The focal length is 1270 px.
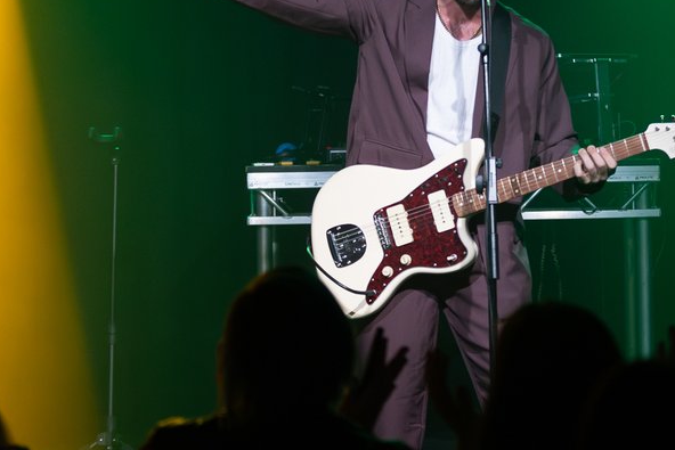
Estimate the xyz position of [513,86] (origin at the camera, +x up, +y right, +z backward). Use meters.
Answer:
(0.55, 0.70, -4.99)

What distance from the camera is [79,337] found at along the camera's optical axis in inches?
301

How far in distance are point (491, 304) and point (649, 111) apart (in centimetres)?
339

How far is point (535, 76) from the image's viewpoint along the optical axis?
16.5ft

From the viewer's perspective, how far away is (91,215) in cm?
760

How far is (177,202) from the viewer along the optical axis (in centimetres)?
757

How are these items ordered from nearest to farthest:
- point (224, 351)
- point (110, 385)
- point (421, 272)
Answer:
point (224, 351)
point (421, 272)
point (110, 385)

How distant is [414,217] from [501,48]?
2.53 feet

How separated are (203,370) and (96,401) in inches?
25.7

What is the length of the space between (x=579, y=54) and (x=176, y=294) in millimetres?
2758

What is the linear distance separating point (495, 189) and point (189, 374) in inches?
139

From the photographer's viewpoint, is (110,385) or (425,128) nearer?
(425,128)

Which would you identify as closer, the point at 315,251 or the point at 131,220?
the point at 315,251

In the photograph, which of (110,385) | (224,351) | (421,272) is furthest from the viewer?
(110,385)

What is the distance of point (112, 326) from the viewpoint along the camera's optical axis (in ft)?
22.9

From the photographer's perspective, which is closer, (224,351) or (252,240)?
(224,351)

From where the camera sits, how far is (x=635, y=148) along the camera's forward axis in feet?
16.1

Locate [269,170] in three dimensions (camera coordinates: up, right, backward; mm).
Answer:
(244, -299, -5689)

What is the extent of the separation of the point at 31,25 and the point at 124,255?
1438 mm

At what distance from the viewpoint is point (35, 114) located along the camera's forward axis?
7597mm

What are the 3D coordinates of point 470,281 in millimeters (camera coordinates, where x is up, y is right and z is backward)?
(-218, 509, -4846)

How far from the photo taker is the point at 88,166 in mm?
7617

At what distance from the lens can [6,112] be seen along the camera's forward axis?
24.9 ft
